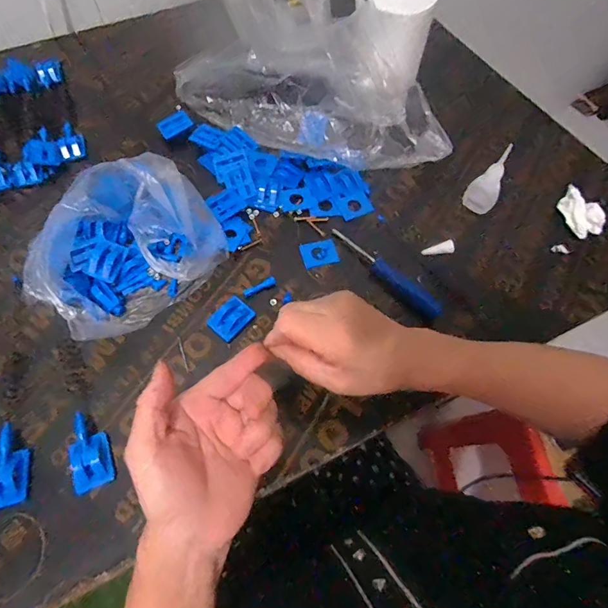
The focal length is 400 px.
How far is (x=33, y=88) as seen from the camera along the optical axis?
0.58 metres

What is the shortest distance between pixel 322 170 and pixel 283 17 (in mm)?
289

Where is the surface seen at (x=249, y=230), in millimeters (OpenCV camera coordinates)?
(-67, -90, 478)

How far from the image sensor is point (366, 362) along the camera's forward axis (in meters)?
0.29

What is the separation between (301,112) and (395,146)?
0.14 m

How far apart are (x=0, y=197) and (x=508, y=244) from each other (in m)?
0.64

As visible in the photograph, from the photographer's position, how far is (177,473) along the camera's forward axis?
24.9 centimetres

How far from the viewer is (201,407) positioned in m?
0.28

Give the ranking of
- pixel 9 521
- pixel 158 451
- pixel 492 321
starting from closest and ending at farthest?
pixel 158 451 → pixel 9 521 → pixel 492 321

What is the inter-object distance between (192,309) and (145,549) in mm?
242

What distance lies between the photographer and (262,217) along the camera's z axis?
489 mm

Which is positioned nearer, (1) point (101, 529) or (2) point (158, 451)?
(2) point (158, 451)

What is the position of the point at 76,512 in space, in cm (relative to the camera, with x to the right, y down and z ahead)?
(-20.0, 18.3, 34.1)

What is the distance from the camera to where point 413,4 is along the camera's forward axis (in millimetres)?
518

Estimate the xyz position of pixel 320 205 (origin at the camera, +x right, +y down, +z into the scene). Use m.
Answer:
(0.019, -0.125, 0.500)

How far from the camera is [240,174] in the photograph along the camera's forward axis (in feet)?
1.63

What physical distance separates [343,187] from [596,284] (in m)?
0.31

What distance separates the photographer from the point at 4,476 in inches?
13.38

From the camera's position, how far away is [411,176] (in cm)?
52.3

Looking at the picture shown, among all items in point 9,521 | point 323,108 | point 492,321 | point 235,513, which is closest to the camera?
point 235,513

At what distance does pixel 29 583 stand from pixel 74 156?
19.31 inches
